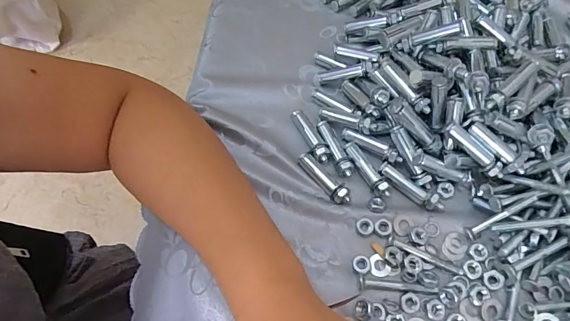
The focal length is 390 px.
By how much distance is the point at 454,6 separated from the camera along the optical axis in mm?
372

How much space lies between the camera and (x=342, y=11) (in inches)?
16.46

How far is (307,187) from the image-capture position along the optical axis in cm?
31.7

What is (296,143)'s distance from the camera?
1.098 feet

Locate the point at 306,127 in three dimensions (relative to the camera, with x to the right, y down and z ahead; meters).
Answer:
(0.019, -0.029, 0.341)

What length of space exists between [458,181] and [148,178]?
237 millimetres

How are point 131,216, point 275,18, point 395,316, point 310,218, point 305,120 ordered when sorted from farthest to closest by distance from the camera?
point 131,216, point 275,18, point 305,120, point 310,218, point 395,316

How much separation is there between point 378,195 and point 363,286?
7.2 cm

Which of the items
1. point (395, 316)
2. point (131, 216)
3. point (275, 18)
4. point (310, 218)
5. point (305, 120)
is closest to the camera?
point (395, 316)

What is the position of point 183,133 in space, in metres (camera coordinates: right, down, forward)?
(-0.074, -0.020, 0.283)

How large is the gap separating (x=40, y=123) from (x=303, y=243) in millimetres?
199

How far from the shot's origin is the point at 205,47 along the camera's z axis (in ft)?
1.33

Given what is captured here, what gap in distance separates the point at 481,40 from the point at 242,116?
218 mm

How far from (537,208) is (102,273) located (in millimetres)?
443

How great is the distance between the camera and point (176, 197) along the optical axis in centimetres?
25.5

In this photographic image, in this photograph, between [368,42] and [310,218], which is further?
[368,42]

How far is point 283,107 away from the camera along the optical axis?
1.175ft

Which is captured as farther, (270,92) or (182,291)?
(270,92)

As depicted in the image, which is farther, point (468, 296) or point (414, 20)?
point (414, 20)

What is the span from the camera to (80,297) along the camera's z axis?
42.5 cm

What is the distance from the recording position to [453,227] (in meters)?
0.30

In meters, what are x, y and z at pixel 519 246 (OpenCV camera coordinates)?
(0.170, 0.062, 0.281)

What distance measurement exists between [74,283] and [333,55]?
1.248ft
